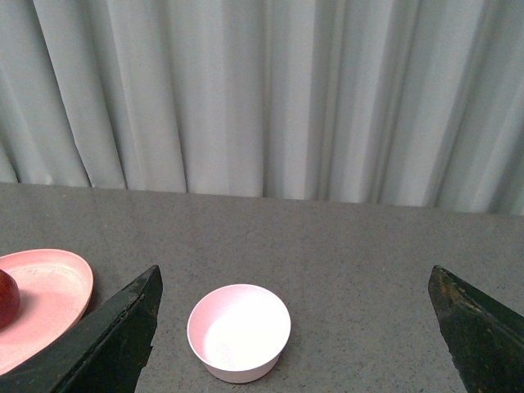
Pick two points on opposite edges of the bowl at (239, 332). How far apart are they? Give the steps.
Real span ≈ 12.1 cm
Opposite edges: (213, 375), (261, 287)
Span in pixels = √((261 - 213)² + (375 - 287)²) = 100 px
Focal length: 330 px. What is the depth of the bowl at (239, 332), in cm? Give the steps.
Distance = focal length · real span / span in pixels = 330 · 12.1 / 100 = 39.9 cm
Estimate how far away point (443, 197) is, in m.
0.733
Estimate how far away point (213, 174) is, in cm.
71.6
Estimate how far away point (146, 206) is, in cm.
69.1
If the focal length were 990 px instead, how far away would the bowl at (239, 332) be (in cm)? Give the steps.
Distance = focal length · real span / span in pixels = 990 · 12.1 / 100 = 119.8 cm
